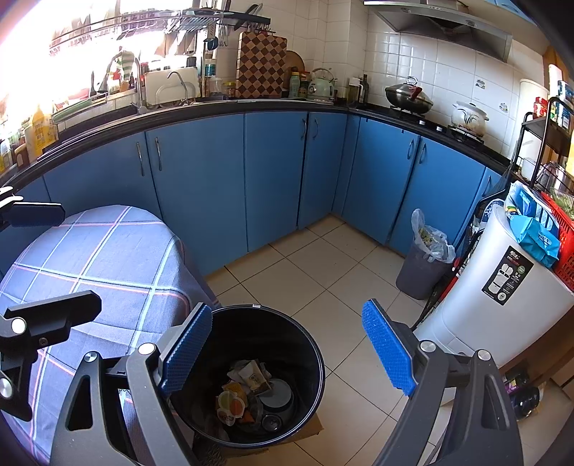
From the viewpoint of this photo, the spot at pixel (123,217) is 381 mm away.
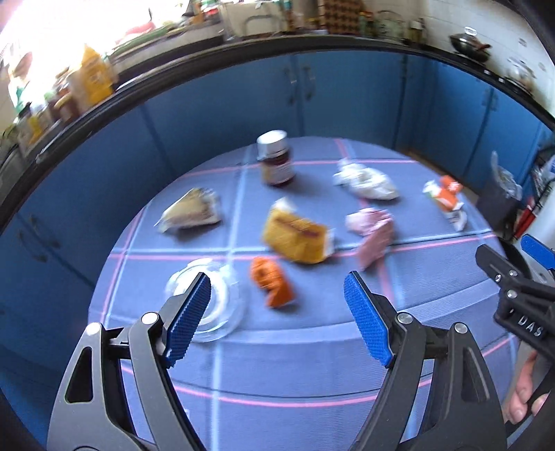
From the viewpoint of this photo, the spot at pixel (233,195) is 295 mm away.
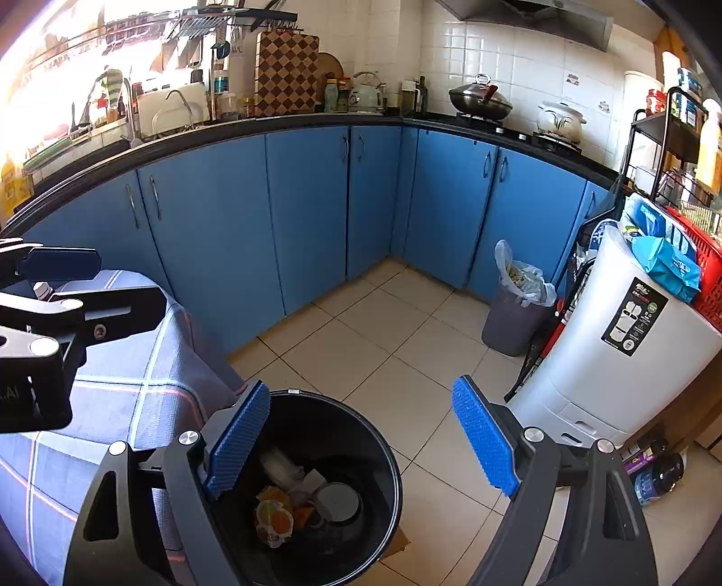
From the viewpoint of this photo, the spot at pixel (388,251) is 1492 mm away.
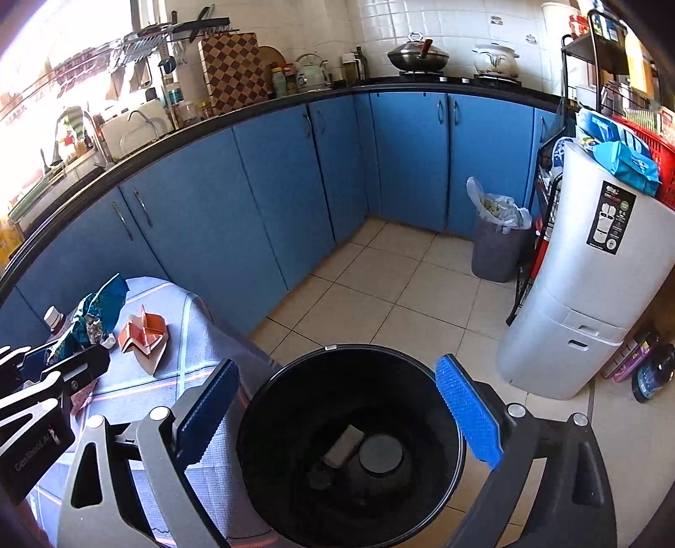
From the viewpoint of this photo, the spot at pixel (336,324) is 991 mm away.
